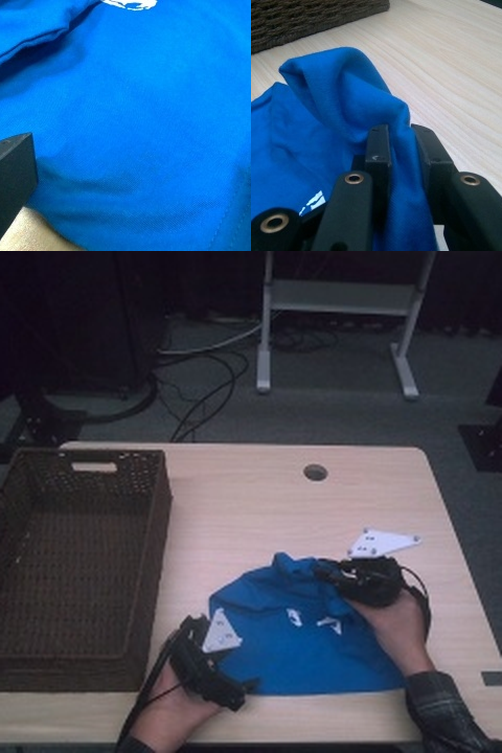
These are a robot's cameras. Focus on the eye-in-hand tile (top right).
At what distance from the camera does the point at <446, 163> appear? Answer: 2.8 inches
How far off is the point at <473, 122> from whoever took this picture? Answer: 8.5 inches
Based on this photo, what's the distance between the point at <455, 103> and the point at <473, 122>? Answer: 1.1 inches
How far does the camera sit from the point at <325, 30>? Answer: 12.9 inches
depth from camera for the point at <452, 35> Answer: 12.7 inches
